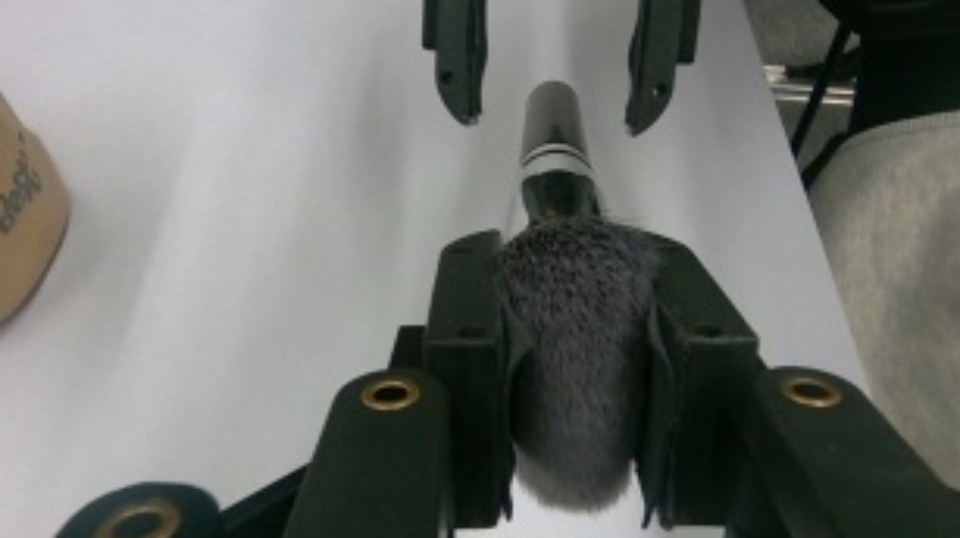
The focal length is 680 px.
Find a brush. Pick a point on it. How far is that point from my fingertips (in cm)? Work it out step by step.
Where the fingertips would meet: at (573, 328), depth ~ 11.2 cm
Brush: at (570, 351), depth ~ 9.3 cm
Forward = object depth - fingertip depth = 9.3 - 11.2 = -1.9 cm
Right of the fingertips ~ -0.2 cm
Down from the fingertips ~ 0.3 cm
Straight-line distance = sqrt(forward**2 + right**2 + down**2) = sqrt((-1.9)**2 + (-0.2)**2 + 0.3**2) = 1.9 cm
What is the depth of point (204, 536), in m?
0.061
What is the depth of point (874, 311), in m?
0.283
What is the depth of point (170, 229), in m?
0.251
